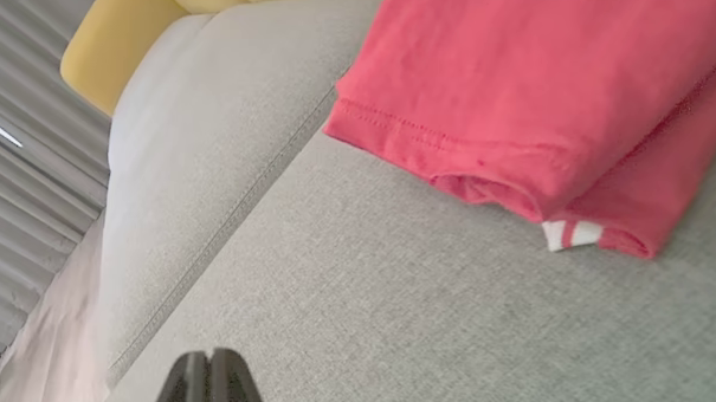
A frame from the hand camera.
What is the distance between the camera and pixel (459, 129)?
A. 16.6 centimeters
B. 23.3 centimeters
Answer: B.
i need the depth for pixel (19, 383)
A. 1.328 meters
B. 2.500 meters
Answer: B.
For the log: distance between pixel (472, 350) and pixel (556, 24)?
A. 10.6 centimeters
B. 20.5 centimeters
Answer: A.
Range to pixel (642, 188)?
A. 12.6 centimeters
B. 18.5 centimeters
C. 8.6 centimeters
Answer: B.
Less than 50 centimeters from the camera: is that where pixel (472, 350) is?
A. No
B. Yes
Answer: B.
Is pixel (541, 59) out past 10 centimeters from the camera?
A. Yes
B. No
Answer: A.
